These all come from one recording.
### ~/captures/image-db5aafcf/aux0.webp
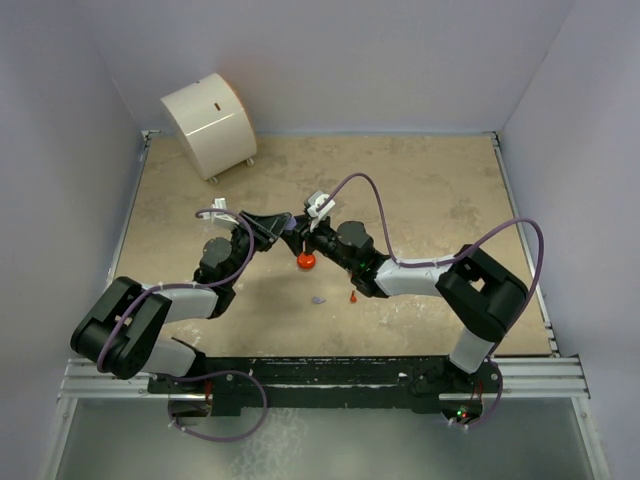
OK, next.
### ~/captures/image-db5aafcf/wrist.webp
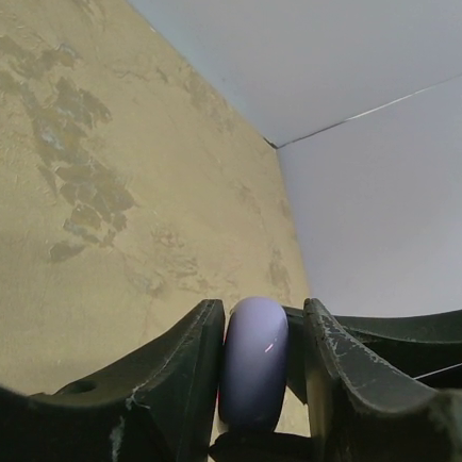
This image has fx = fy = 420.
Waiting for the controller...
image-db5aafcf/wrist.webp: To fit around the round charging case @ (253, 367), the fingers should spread 0.8 inches.
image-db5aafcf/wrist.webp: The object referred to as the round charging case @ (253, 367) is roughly 1.6 inches long.
